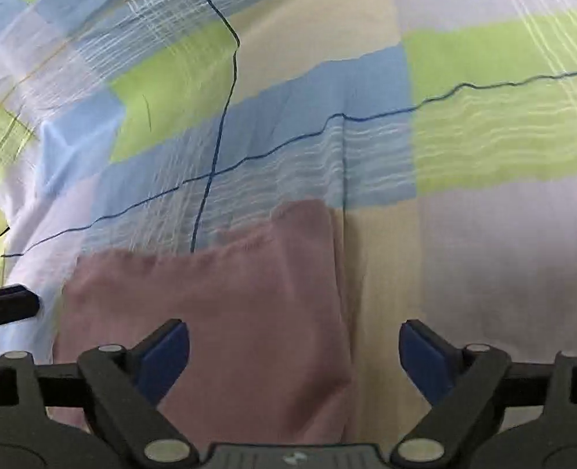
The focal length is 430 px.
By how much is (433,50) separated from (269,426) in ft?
0.778

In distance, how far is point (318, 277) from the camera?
20.8 centimetres

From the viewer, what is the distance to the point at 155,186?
1.168ft

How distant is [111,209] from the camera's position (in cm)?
38.3

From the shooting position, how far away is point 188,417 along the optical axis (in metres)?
0.204

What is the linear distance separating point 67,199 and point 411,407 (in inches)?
17.25

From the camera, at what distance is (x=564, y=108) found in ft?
0.584

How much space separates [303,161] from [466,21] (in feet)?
0.479

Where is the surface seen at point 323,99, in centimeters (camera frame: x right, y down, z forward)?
(2.4, -9.2, 28.5)

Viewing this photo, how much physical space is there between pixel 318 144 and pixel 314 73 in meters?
0.073

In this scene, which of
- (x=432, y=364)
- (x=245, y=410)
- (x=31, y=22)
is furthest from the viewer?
(x=31, y=22)

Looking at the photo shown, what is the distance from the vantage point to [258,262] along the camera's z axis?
9.28 inches

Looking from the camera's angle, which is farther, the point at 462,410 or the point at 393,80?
the point at 393,80

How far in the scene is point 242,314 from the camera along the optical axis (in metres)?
0.222

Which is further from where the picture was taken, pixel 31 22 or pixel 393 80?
pixel 31 22

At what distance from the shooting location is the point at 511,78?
0.675 ft

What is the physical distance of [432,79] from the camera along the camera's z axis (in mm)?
238

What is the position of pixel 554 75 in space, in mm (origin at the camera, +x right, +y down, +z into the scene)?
(143, -86, 190)

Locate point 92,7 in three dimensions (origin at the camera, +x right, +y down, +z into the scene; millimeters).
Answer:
(-197, -226, 357)

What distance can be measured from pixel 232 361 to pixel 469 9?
10.55 inches

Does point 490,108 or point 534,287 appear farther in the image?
point 490,108

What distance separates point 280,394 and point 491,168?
0.472 feet

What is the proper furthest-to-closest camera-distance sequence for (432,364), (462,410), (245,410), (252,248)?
(252,248)
(245,410)
(432,364)
(462,410)
